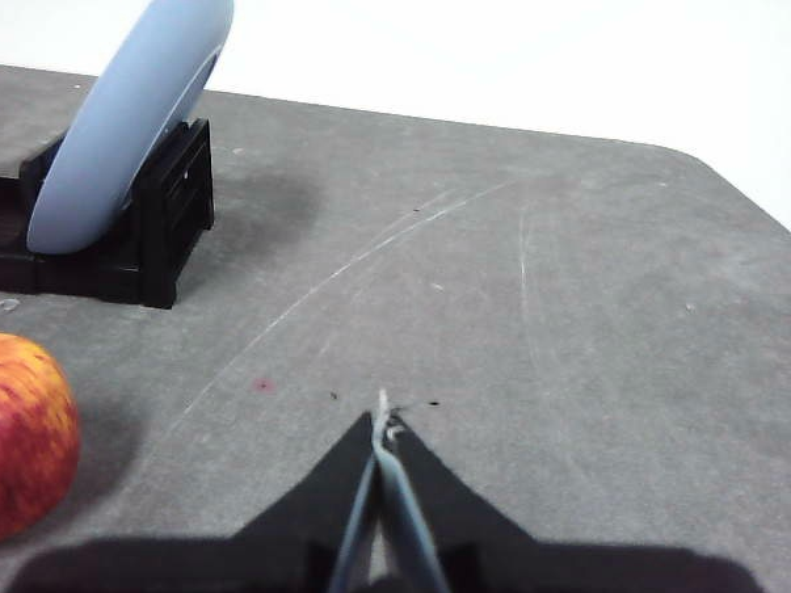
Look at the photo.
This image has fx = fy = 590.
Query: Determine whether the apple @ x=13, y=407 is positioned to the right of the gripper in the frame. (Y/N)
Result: N
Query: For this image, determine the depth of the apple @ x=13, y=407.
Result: 8 in
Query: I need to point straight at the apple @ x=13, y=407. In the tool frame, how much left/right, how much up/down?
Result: 5 in to the left; 1 in down
